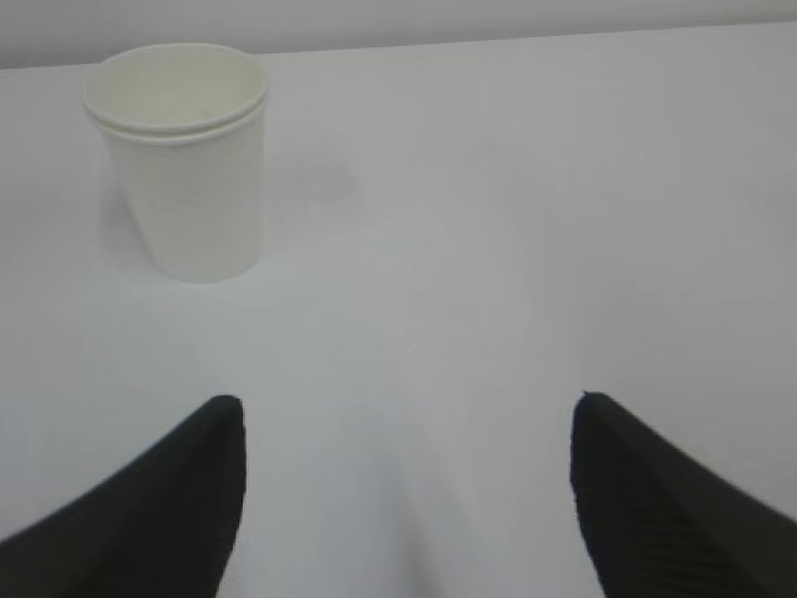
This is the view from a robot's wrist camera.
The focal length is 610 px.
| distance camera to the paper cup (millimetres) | 235 |
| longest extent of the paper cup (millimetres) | 104 |
